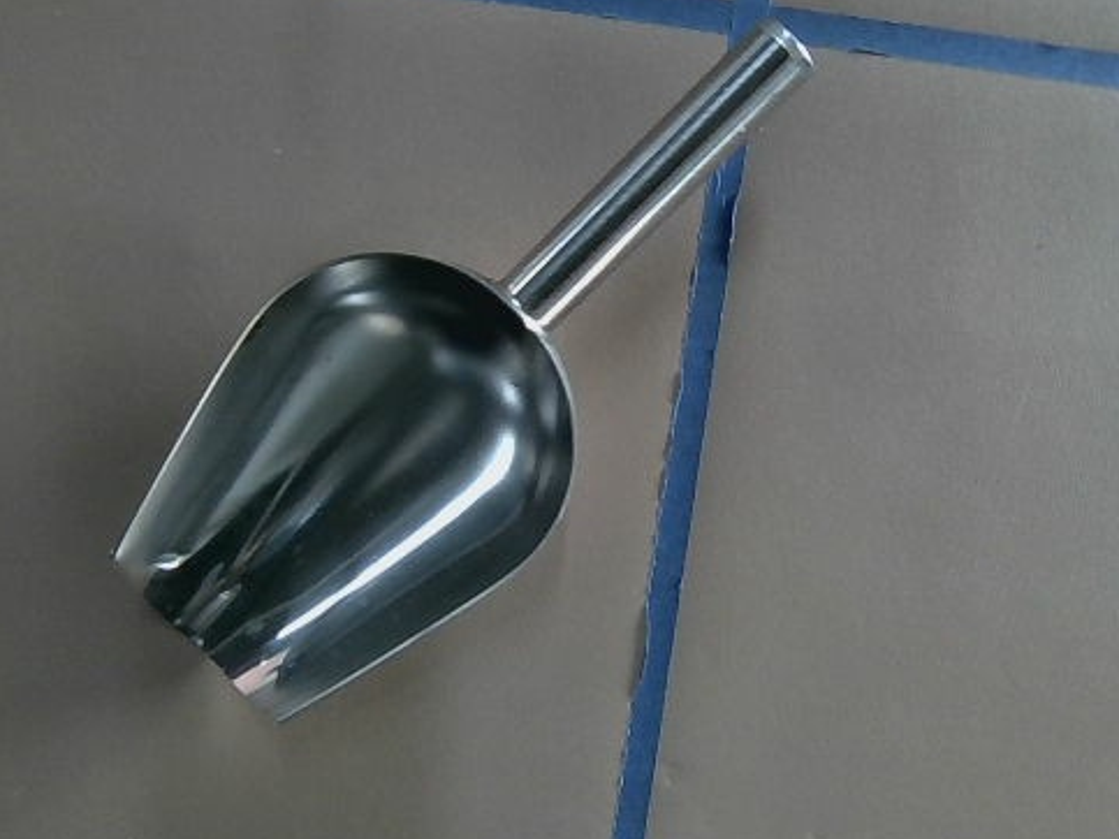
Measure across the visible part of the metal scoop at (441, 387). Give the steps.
True size ≈ 23.9 cm
Edge pixels: (190, 639), (793, 36)
Apparent size = √((793 - 190)² + (639 - 36)²) = 853 px
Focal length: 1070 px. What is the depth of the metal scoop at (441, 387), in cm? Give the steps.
Depth = focal length · true size / apparent size = 1070 · 23.9 / 853 = 30.0 cm
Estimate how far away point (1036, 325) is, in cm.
32.2
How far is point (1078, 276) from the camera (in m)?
0.321
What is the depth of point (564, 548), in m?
0.328
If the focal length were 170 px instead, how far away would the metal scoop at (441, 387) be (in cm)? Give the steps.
Depth = focal length · true size / apparent size = 170 · 23.9 / 853 = 4.8 cm
